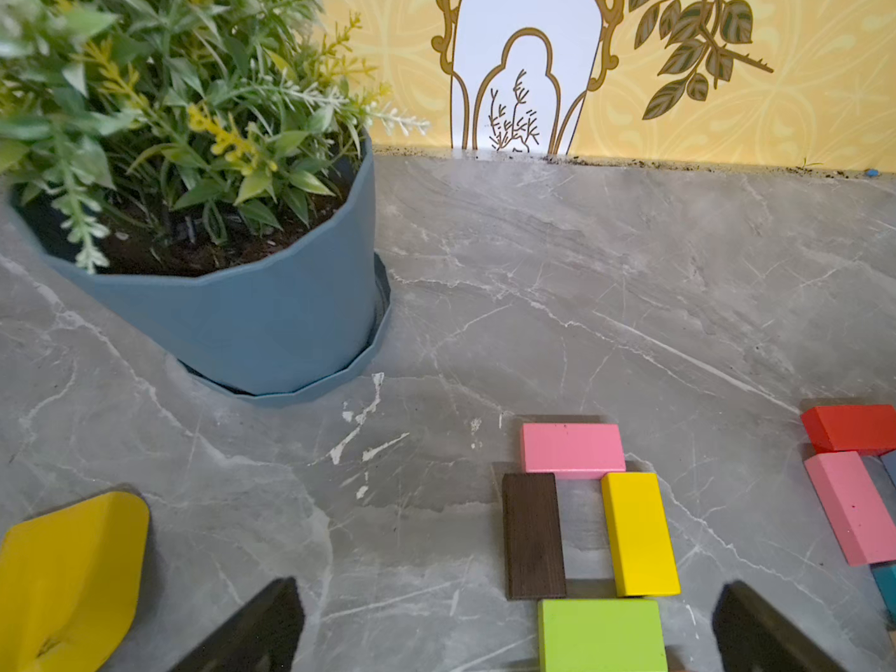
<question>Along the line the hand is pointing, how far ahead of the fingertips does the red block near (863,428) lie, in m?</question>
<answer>Around 0.172 metres to go.</answer>
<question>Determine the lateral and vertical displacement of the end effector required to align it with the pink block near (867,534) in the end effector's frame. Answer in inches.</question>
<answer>Go 8.5 inches to the right and 4.4 inches down.</answer>
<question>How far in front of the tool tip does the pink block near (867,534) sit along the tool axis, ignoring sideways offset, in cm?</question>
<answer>Approx. 11.8 centimetres.</answer>
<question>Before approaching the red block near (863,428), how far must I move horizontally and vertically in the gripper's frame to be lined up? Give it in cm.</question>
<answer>To center the red block near (863,428) on the tool axis, the gripper moves 24.2 centimetres to the right and 7.8 centimetres down.</answer>
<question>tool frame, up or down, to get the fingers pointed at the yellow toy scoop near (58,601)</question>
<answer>It's down in the gripper's frame.</answer>
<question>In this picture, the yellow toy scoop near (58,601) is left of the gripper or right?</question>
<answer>Left for the yellow toy scoop near (58,601).</answer>
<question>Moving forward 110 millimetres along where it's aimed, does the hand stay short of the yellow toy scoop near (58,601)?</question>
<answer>no</answer>
